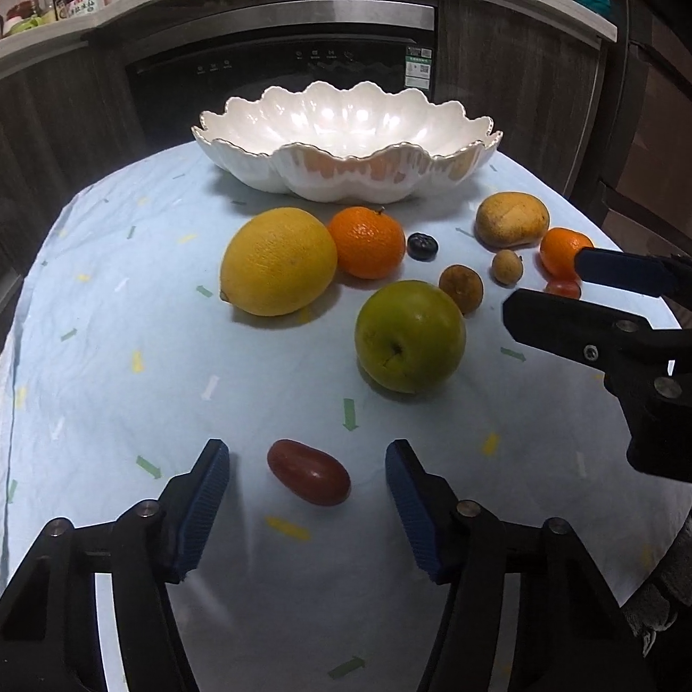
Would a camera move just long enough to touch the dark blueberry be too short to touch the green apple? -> no
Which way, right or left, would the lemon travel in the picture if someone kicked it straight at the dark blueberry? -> right
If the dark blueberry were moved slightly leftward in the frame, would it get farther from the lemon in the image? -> no
